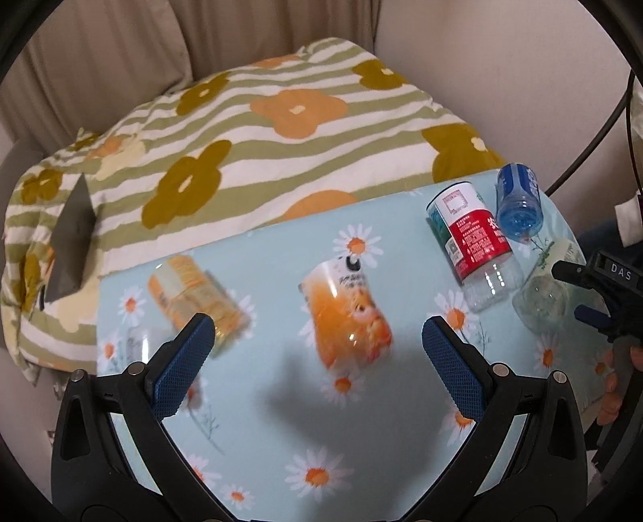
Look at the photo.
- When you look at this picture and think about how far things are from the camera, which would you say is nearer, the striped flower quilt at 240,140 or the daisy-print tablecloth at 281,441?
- The daisy-print tablecloth
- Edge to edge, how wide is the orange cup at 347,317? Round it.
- Approximately 2 inches
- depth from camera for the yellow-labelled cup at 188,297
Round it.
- Approximately 7 inches
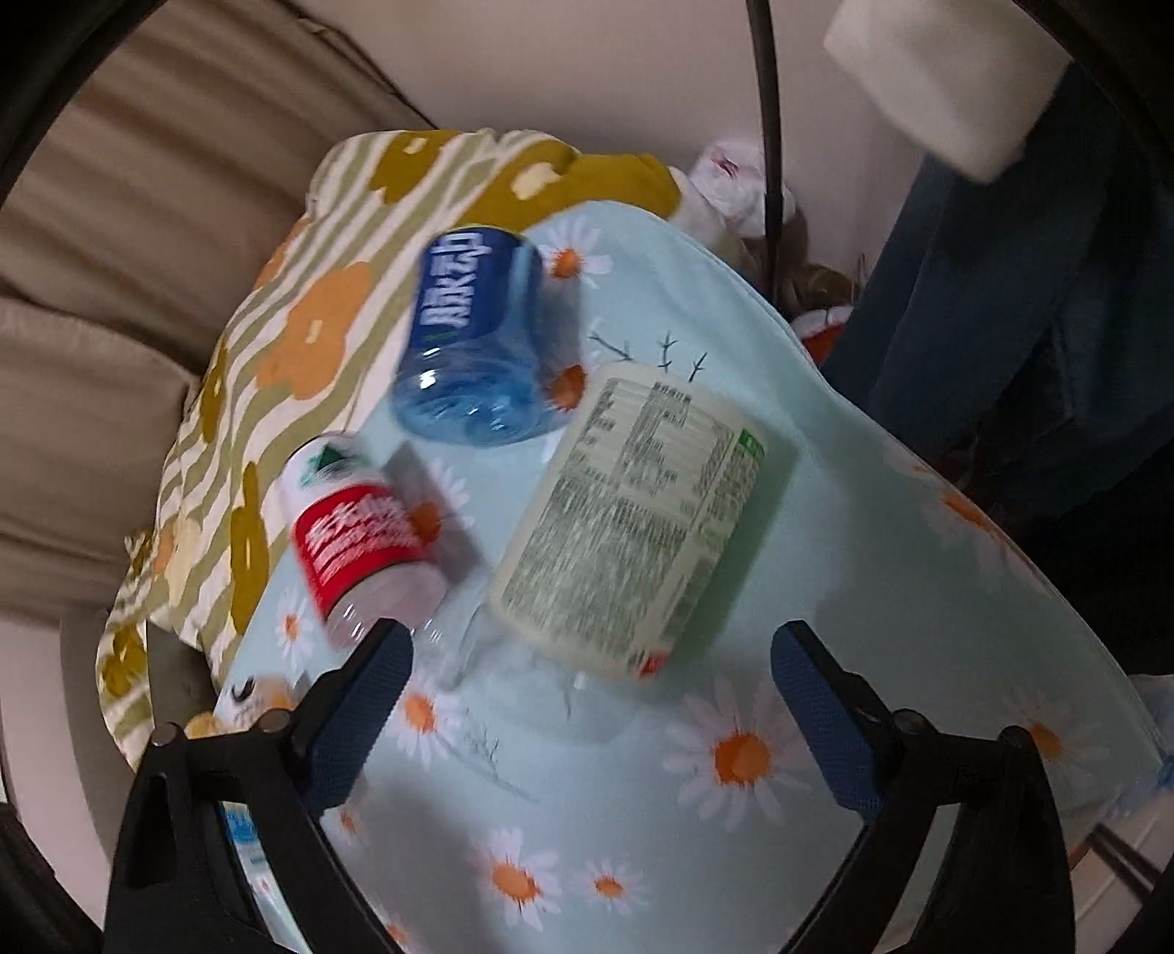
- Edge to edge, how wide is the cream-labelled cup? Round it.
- Approximately 2 inches
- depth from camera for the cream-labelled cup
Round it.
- Approximately 5 inches
